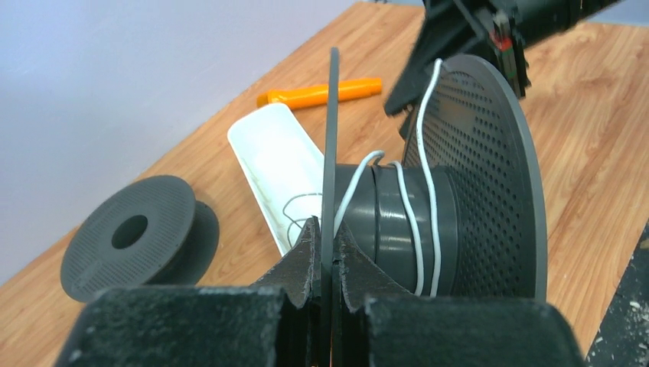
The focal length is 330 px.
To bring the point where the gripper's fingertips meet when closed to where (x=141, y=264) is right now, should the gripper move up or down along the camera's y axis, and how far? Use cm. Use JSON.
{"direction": "down", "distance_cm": 7.9}

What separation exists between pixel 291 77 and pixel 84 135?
15.74 inches

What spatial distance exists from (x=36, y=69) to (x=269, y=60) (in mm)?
417

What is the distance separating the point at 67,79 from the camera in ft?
1.67

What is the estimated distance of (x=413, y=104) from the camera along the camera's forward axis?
9.40 inches

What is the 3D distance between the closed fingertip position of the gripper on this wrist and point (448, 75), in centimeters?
9.5

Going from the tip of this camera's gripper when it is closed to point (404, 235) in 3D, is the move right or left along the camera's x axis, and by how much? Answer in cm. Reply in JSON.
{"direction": "right", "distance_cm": 3.5}

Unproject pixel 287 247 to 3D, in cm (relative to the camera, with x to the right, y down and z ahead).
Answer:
(-5.2, 7.3, 40.0)

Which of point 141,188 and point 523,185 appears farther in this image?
point 141,188

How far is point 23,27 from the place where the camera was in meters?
0.45

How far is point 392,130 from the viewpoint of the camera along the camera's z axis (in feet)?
1.75

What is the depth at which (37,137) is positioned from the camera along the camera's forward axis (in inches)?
20.07

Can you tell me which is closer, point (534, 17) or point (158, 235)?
point (534, 17)

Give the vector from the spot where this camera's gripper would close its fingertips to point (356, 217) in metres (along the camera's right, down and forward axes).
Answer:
(0.013, -0.003, 0.002)

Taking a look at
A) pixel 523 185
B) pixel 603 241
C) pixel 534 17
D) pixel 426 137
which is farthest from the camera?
pixel 603 241

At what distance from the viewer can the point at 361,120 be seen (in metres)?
0.57

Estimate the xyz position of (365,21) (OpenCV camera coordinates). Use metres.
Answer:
(0.084, -0.396, 0.790)

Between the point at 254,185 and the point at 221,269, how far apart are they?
125 mm

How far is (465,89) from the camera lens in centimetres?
14.3

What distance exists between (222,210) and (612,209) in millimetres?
507

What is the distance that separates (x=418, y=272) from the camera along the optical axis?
146 mm

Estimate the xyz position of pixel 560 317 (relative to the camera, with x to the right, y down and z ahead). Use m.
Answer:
(0.024, 0.014, 0.035)

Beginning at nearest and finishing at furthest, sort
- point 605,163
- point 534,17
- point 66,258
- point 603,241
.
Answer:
point 534,17, point 603,241, point 605,163, point 66,258

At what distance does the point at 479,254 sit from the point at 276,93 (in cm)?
54.8

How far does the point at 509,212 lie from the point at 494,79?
0.05m

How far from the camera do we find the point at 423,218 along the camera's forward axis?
0.503 feet

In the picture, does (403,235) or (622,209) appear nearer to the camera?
(403,235)
